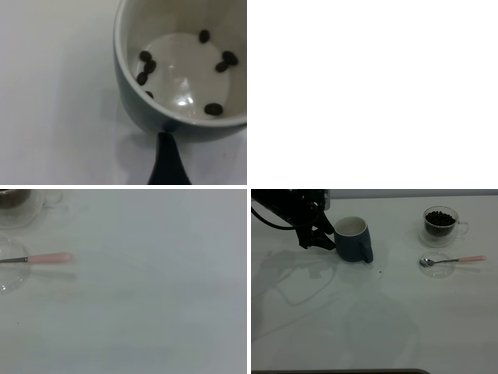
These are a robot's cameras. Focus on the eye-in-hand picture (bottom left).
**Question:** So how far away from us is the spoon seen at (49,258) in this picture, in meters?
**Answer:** About 0.559 meters.

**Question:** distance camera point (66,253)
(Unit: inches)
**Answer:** About 22.2 inches.

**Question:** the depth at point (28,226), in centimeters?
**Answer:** About 58.9 centimeters.

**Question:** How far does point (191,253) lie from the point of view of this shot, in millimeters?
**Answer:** About 579 millimeters.

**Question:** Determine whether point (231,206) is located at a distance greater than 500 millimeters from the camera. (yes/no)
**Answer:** Yes.

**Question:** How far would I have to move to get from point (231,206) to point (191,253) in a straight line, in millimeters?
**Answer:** About 105 millimeters.

